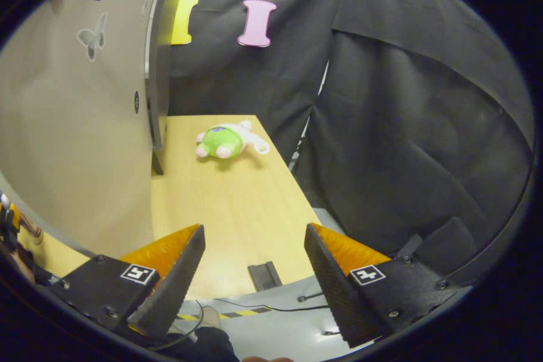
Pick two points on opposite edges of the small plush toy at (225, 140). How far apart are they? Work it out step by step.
Real size ≈ 19.5 cm
Opposite edges: (198, 144), (259, 136)
Size in pixels = √((259 − 198)² + (144 − 136)²) = 62 px
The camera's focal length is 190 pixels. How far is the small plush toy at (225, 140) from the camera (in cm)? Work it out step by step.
Distance from the camera = focal length × real size / size in pixels = 190 × 19.5 / 62 = 59.8 cm
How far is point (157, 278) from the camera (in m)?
0.068
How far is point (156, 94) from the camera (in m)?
0.357
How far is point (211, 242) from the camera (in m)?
0.403
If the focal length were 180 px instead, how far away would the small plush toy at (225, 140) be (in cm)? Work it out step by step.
Distance from the camera = focal length × real size / size in pixels = 180 × 19.5 / 62 = 56.6 cm
